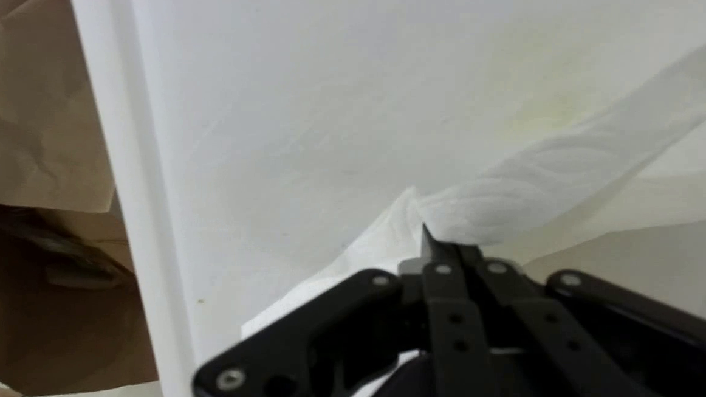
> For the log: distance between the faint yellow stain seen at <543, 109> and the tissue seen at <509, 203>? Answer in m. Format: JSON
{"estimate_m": 0.040}
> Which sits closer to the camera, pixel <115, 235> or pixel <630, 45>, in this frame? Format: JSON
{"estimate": "pixel <630, 45>"}
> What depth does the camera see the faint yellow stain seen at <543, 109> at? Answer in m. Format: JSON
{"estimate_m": 0.167}
